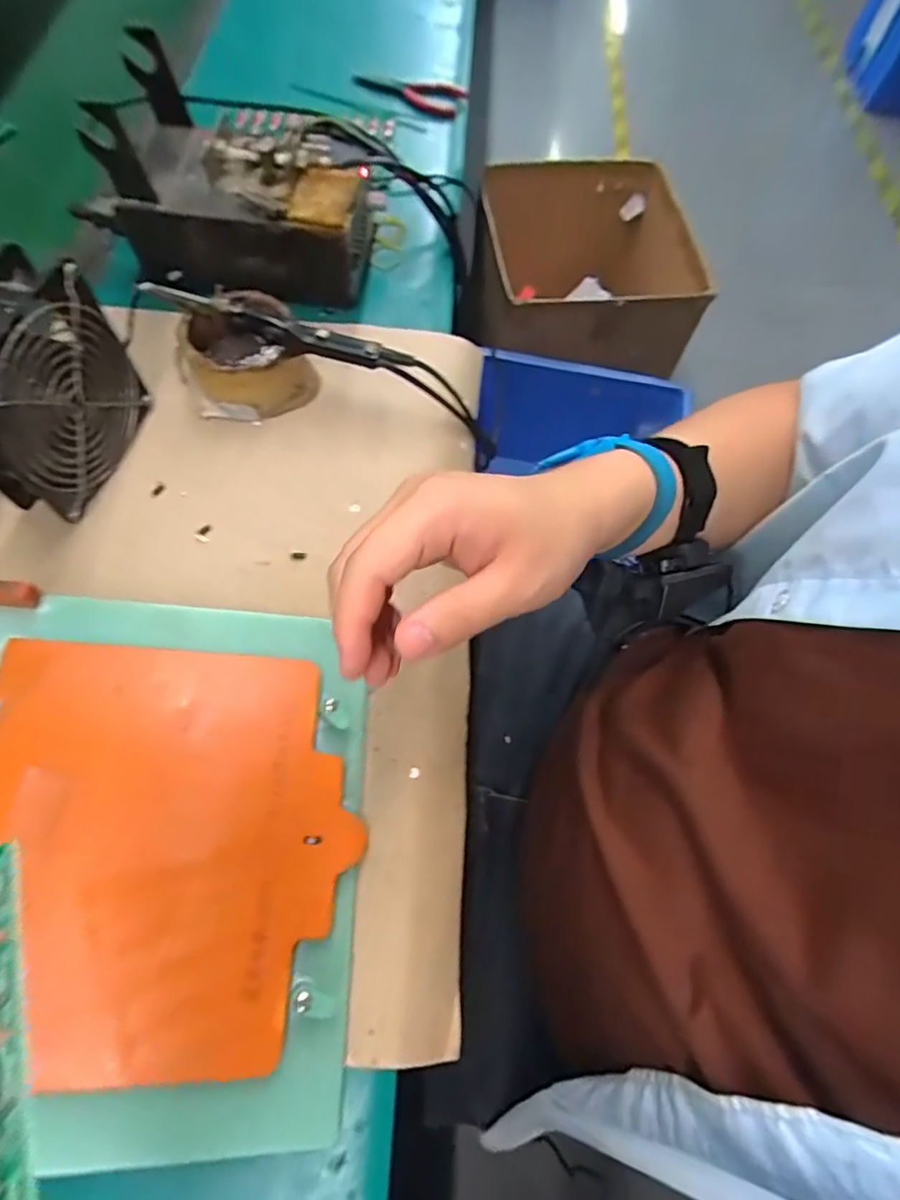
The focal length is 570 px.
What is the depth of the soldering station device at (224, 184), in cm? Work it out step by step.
Endpoints: (78, 102), (361, 296)
True size ~ 27.8 cm
Size in pixels = sqrt((361 - 78)**2 + (296 - 102)**2) = 343 px
Depth = focal length * true size / size in pixels = 570 * 27.8 / 343 = 46.2 cm
